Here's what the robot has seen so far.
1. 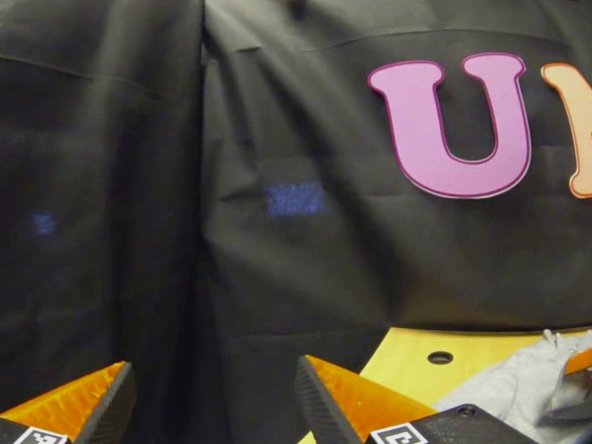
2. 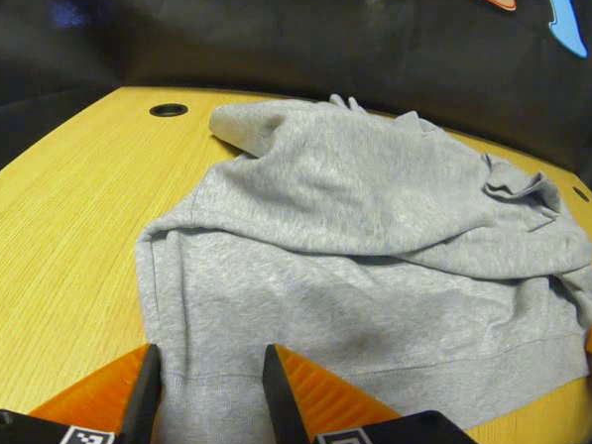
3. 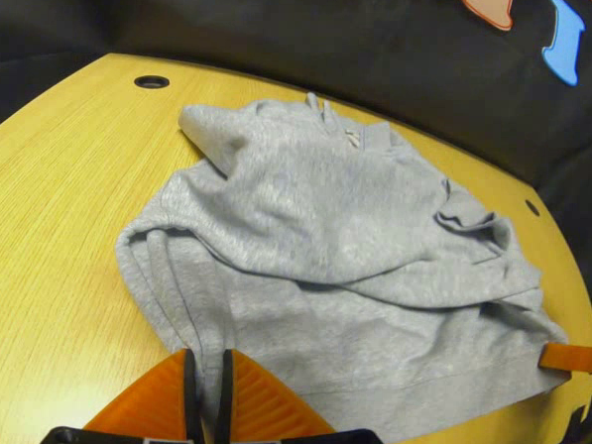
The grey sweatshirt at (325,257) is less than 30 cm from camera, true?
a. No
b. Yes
b

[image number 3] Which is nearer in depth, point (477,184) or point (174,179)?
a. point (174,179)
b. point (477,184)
a

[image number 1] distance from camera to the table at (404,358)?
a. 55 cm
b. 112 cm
a

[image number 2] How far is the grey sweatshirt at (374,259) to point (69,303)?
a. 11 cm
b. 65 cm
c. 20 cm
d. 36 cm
c

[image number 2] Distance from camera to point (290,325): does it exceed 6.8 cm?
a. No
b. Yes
b

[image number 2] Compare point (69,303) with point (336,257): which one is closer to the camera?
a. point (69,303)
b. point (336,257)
a

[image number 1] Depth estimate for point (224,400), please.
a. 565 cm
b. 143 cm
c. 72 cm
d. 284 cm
c

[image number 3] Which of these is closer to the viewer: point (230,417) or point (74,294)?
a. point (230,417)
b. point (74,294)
a

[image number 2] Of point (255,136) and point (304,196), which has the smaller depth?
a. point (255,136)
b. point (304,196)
b

